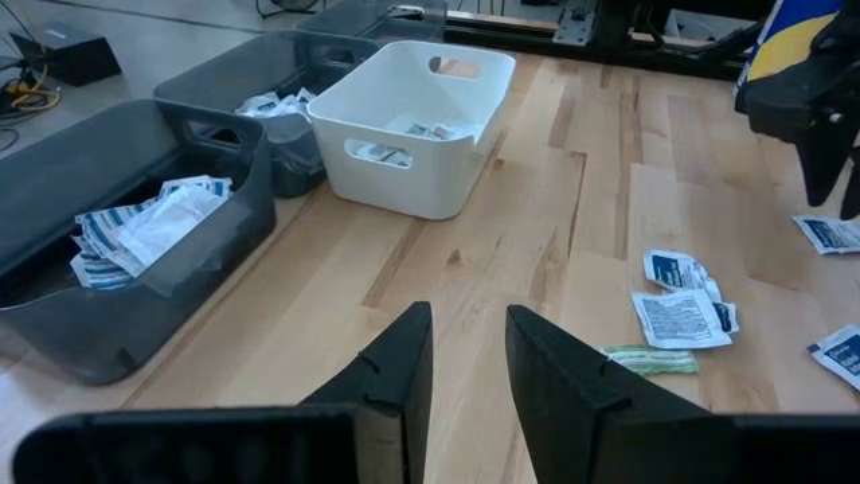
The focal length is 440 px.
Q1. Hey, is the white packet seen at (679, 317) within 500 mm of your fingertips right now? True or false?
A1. True

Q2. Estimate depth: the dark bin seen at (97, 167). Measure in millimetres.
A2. 332 mm or so.

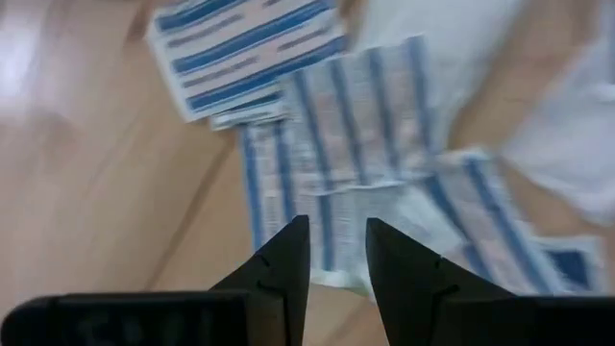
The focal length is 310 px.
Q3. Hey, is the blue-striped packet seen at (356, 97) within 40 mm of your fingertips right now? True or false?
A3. False

